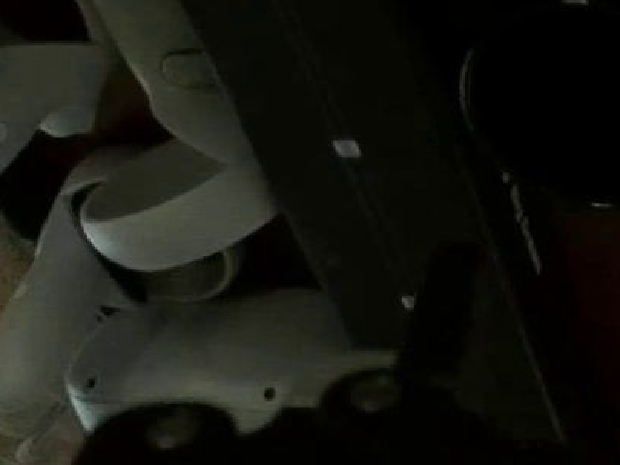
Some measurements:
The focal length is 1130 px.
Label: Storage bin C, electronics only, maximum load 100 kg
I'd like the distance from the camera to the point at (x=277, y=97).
416mm

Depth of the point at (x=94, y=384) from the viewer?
589mm

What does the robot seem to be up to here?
The gripper seems to be hovering over some objects, but it is too dark to tell what the exact task is.

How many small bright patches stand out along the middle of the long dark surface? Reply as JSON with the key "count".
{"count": 2}

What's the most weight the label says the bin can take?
100 kg

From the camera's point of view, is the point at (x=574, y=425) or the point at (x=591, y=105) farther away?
The point at (x=574, y=425)

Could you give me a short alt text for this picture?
A very dim view of pale, curved plastic equipment lying beside a long dark surface.

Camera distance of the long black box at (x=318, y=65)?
398mm

